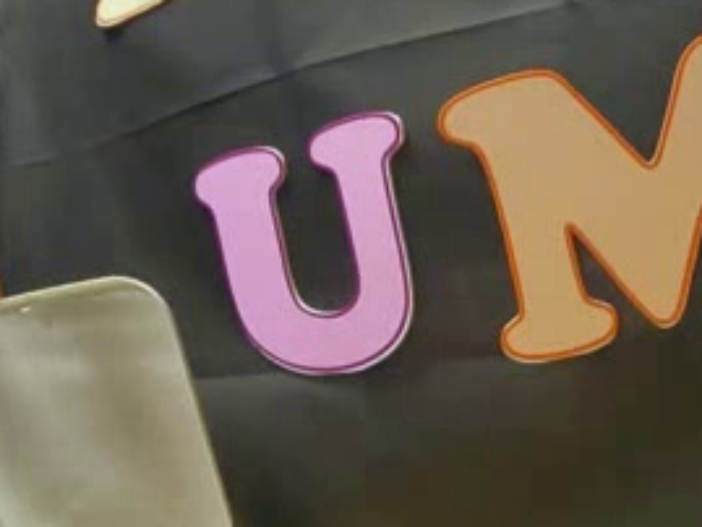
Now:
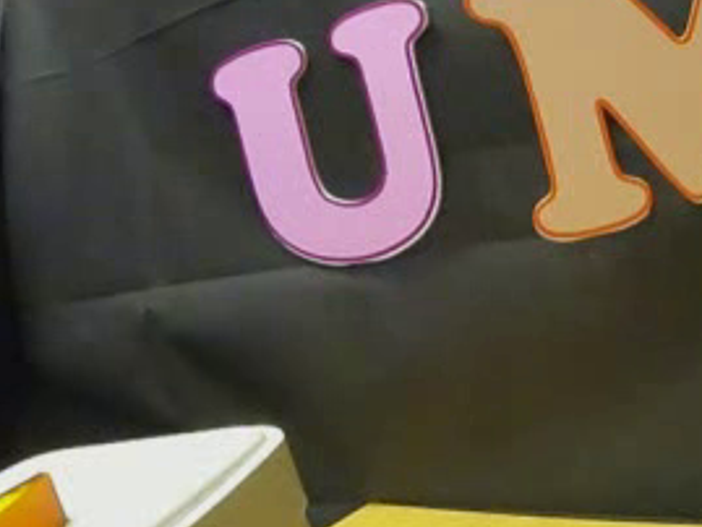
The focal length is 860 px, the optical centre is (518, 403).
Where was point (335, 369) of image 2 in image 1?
[305, 476]
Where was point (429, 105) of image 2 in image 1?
[403, 222]
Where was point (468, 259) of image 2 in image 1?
[438, 374]
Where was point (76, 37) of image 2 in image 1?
[66, 125]
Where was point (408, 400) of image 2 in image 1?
[378, 508]
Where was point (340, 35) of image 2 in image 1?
[319, 146]
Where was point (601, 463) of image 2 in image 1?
out of view
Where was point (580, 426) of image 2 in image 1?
out of view
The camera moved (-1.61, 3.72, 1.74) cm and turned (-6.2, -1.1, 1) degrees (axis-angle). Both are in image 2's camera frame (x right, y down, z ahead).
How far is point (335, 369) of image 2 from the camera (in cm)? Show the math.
Same point in image 1: (305, 476)
Lens distortion: too large to triangulate
Depth by eye ~ 98.7 cm
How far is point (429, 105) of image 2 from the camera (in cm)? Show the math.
Same point in image 1: (403, 222)
Lens distortion: too large to triangulate
Depth by eye ~ 83.3 cm
